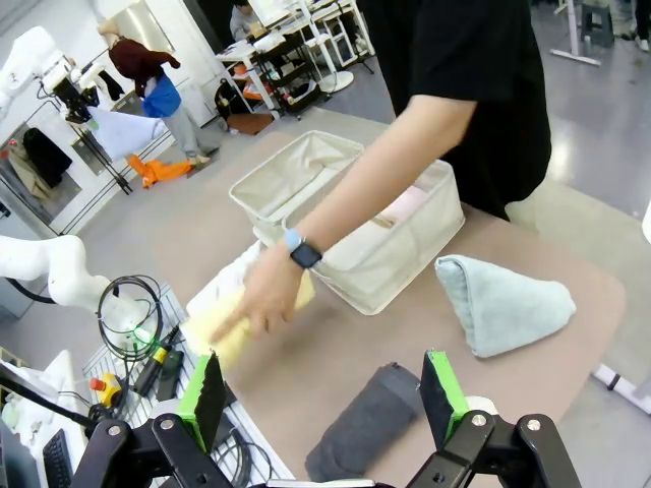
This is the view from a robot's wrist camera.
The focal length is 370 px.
The distance between the camera and the grey roll seen at (361,428) comes out to 1.5 feet.
From the lens, pixel (480,289) is about 1.4 feet away.
The range from the camera to pixel (59,192) is 11.2 feet.
